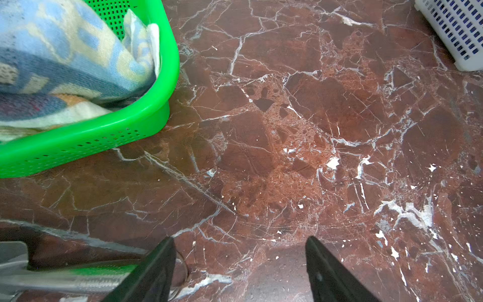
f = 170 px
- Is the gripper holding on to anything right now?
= Nothing between its fingers.
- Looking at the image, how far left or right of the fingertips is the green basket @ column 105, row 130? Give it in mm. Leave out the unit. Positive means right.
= -103
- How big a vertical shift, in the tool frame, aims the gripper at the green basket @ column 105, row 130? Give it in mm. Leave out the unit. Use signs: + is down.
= -42
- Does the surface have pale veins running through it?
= Yes, pale veins run all across the surface.
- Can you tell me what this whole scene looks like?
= A reddish-brown, marble-patterned surface fills most of the view, with a bright green basket of patterned fabric at the upper left. Part of a white perforated container shows at the upper right, and a shiny metallic object lies at the lower left. Two dark gripper fingers poke in from the bottom edge.
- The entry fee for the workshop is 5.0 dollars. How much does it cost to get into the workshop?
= 5.0 dollars
